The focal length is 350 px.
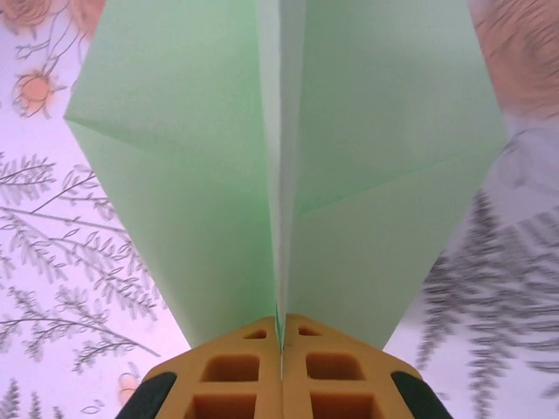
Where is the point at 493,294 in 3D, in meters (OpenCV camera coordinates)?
(0.067, 0.027, 0.108)

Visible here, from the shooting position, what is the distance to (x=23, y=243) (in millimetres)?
150

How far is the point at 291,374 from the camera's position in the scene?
0.063 meters

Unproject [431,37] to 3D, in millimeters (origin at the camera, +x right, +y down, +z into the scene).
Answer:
(35, -40, 80)

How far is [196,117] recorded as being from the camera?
79 millimetres

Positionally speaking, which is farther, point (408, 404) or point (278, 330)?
point (278, 330)

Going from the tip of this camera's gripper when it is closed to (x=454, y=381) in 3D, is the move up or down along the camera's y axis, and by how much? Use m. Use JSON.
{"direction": "down", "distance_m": 0.023}

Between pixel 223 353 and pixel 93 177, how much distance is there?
0.102 m

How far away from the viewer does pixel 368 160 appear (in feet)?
0.262

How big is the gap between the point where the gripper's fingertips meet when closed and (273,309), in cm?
0.8

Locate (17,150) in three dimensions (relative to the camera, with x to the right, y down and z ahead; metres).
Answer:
(-0.113, -0.025, 0.147)

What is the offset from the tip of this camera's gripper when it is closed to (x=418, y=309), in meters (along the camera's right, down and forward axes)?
(0.045, -0.001, 0.020)

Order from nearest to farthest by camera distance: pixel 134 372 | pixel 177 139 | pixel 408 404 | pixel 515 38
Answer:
pixel 408 404 → pixel 177 139 → pixel 515 38 → pixel 134 372

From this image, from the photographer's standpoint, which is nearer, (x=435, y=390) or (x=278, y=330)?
(x=278, y=330)

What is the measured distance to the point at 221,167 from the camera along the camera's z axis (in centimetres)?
7.9

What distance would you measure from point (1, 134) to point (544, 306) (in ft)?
0.708

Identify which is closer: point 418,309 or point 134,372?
point 418,309

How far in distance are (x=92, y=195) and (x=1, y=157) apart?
0.161ft

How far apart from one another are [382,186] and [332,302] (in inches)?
1.31

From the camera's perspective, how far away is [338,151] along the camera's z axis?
0.259 ft

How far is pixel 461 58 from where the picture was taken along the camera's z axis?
0.083m

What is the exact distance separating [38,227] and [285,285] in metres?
0.123

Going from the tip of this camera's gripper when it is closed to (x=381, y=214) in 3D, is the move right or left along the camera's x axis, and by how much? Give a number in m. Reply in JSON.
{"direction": "right", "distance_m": 0.024}

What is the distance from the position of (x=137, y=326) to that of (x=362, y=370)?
0.350 feet

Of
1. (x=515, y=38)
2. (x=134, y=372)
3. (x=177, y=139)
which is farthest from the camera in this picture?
(x=134, y=372)

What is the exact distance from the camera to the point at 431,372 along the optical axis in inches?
4.49

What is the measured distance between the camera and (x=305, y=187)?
0.080 metres
